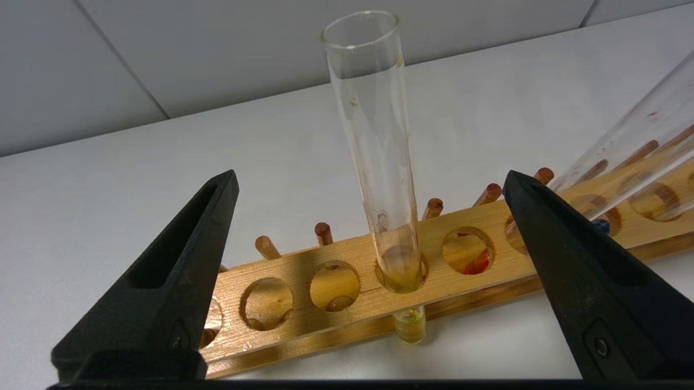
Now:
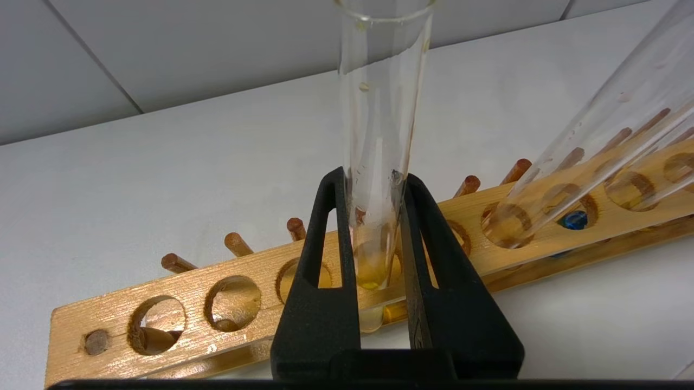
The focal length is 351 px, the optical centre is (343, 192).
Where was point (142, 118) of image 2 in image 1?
[168, 124]
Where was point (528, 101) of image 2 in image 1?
[547, 108]
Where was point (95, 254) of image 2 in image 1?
[125, 254]
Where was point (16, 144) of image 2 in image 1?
[51, 148]
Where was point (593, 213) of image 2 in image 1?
[616, 222]
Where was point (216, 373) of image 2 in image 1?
[241, 370]
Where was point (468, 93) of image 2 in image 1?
[486, 101]
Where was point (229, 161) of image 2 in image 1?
[253, 166]
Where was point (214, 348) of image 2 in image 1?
[250, 345]
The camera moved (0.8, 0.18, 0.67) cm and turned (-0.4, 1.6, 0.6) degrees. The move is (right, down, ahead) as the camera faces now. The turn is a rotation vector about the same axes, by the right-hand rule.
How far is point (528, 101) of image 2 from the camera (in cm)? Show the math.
Match in image 1: (547, 108)
Lens distortion: small
Without the rotation = (547, 108) rotated by (0.4, -1.6, -0.6) degrees = (534, 105)
Shift in x = 534 - 528 = 6 px, too small to triangulate
Estimated depth ≈ 28.1 cm
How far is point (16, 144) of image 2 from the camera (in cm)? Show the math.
Match in image 1: (51, 148)
Lens distortion: small
Without the rotation = (51, 148) rotated by (0.4, -1.6, -0.6) degrees = (33, 148)
Shift in x = 33 - 16 = 17 px
Pixels from centre = 33 - 343 = -310 px
Depth = (focal length * move right - pixels from centre * move ahead) / shift = (351 * 0.8 - (-310) * 0.67) / 17 = (280.8 - (-207.7)) / 17 = 488.5 / 17 = 28.7 cm
